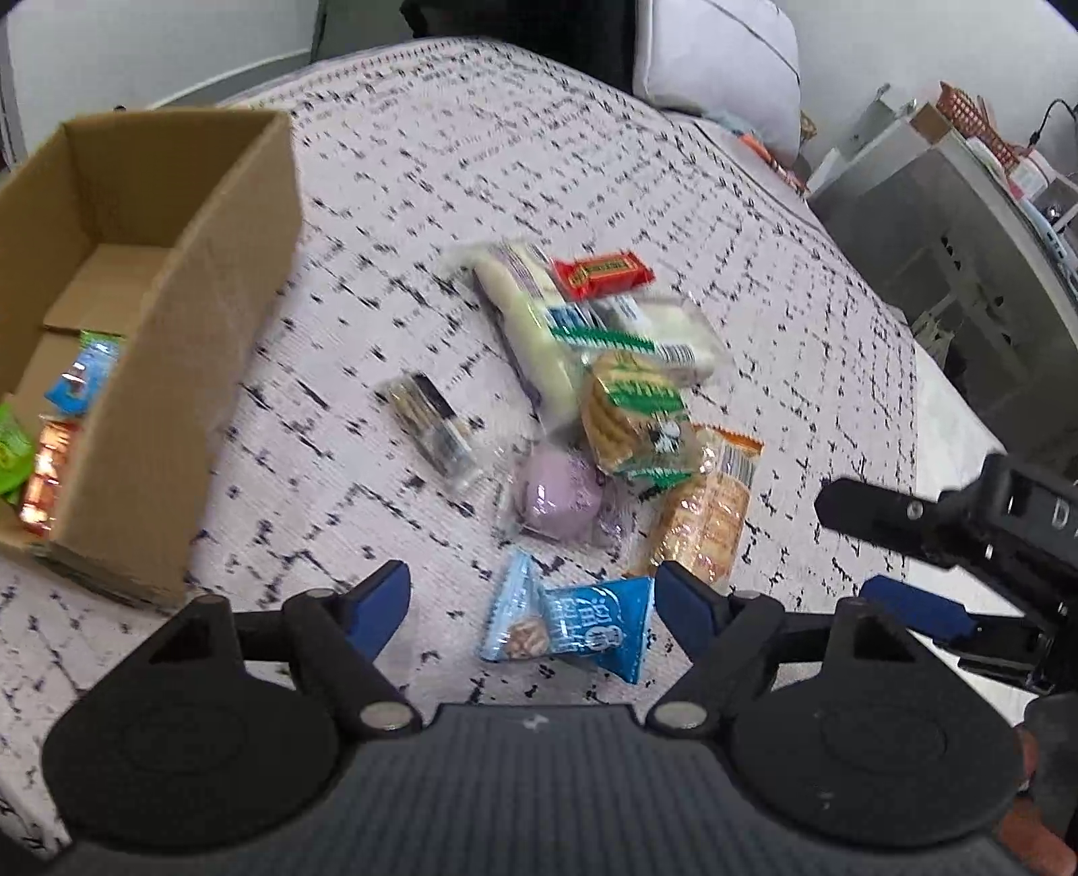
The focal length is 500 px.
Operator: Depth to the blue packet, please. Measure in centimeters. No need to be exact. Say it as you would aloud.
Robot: Seventeen centimetres
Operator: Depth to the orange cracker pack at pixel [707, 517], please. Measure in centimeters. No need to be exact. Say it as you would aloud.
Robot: Twenty-one centimetres
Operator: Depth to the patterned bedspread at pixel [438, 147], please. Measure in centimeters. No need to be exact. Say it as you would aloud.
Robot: Thirty-two centimetres
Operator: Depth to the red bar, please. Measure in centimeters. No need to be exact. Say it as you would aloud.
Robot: Twenty-nine centimetres
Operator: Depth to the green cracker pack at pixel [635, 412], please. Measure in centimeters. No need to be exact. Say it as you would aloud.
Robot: Twenty centimetres
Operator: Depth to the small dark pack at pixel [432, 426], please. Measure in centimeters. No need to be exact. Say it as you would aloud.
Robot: Twenty-one centimetres
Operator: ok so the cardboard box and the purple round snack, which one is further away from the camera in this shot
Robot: The purple round snack
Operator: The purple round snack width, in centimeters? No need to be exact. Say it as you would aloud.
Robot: Four centimetres
